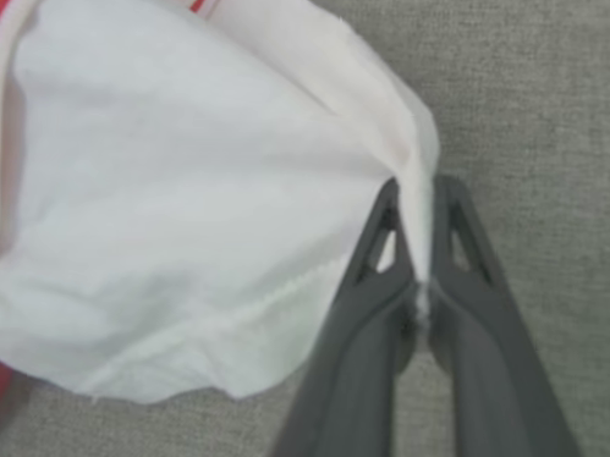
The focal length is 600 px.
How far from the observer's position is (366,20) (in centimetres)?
15.6

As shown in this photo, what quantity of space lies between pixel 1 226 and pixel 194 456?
2.91 inches

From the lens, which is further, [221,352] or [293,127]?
[221,352]

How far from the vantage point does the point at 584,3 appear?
13.4 cm

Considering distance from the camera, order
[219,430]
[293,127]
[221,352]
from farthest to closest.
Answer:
[219,430]
[221,352]
[293,127]

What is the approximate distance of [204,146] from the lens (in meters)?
0.122

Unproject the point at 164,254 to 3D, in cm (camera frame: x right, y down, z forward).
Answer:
(-2.8, 0.5, 13.1)

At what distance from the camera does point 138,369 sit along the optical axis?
0.493 ft

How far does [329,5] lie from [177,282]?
0.084 meters

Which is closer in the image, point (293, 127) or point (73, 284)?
point (293, 127)

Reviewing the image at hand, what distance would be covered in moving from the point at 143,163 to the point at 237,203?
0.071 feet

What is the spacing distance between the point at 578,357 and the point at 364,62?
8.1 cm

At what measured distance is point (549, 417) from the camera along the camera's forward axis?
62mm

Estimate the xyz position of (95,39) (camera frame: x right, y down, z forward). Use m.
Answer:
(-0.041, -0.037, 0.123)

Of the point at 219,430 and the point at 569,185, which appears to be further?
the point at 219,430

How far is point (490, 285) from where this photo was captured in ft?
0.260

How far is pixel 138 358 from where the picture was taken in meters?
0.149

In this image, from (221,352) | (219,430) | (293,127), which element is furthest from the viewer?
(219,430)

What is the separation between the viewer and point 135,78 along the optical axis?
0.121 m

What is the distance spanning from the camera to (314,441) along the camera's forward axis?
0.064m

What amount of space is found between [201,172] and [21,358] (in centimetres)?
6.6

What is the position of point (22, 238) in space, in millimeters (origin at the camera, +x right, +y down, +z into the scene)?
(-61, 2, 143)
